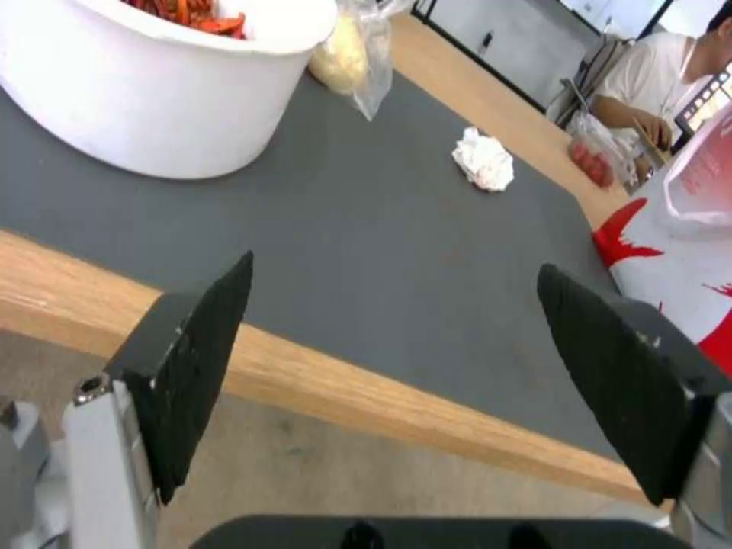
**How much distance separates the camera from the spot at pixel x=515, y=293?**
39.1 cm

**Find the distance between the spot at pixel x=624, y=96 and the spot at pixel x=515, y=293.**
209.0 cm

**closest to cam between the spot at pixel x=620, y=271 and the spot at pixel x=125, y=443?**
the spot at pixel x=125, y=443

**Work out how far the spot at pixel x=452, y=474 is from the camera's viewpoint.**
118.1 cm

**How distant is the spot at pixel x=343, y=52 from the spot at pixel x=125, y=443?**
38.4 cm

